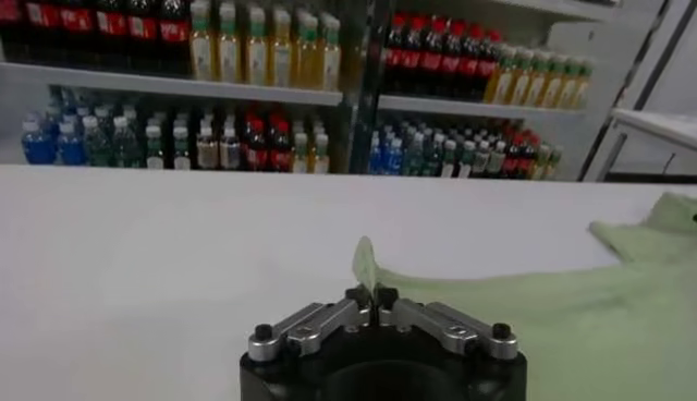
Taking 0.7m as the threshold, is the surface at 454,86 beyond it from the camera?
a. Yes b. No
a
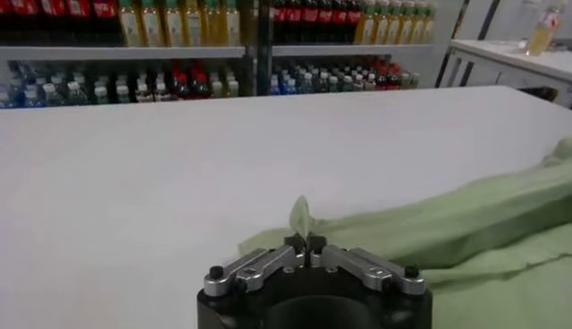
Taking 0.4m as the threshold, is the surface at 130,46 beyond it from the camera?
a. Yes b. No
a
